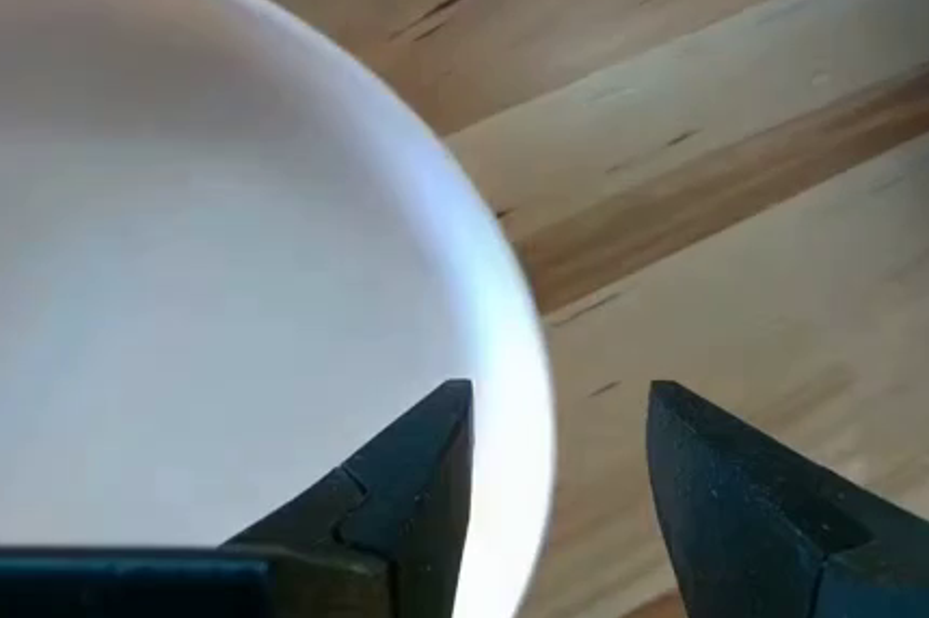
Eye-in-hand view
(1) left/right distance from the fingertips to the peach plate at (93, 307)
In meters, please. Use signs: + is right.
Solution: -0.087
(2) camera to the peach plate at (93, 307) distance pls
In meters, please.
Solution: 0.129
